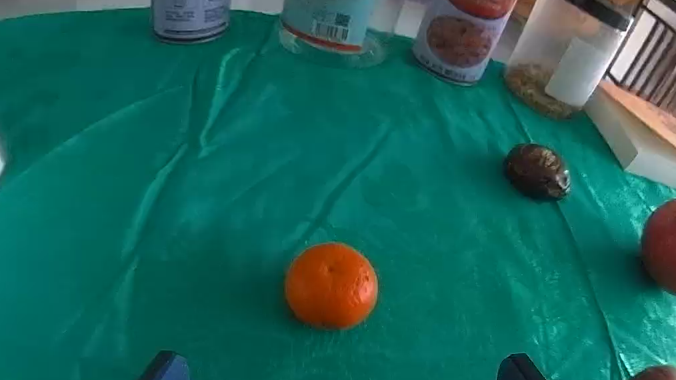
For the small orange mandarin to end up at the dark brown fruit at (538,173), does it shift right or left? Answer in JSON. Answer: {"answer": "right"}
Seen in the photo, is the black-lidded jar positioned left or right of the small orange mandarin? Answer in JSON. Answer: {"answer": "right"}
Looking at this image, is the small orange mandarin narrow enough for a gripper whose fingers open to 0.7 in? Answer in JSON. Answer: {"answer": false}
Does the black-lidded jar lie closer to the camera than the small orange mandarin, or farther from it? Answer in JSON. Answer: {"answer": "farther"}
